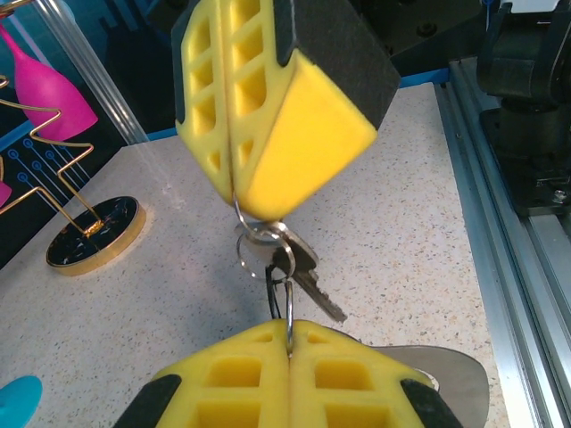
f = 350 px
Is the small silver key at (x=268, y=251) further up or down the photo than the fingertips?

up

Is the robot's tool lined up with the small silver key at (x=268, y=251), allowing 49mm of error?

yes

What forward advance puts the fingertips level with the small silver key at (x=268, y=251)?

0.7cm

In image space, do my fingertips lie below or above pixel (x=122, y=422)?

above

